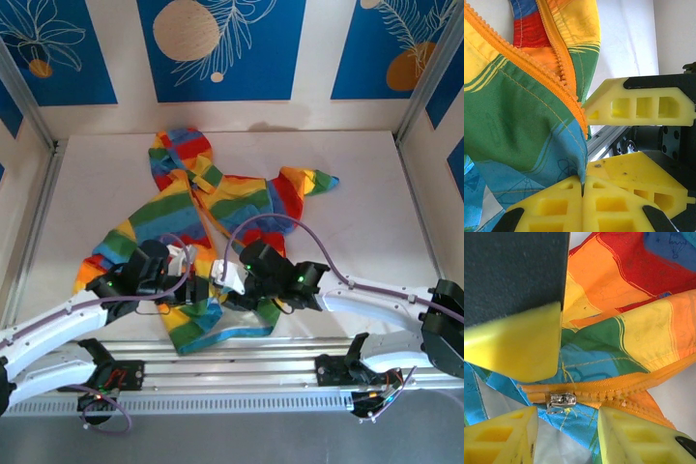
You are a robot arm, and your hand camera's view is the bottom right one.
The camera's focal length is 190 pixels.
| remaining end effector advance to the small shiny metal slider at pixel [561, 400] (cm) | 0.7 |
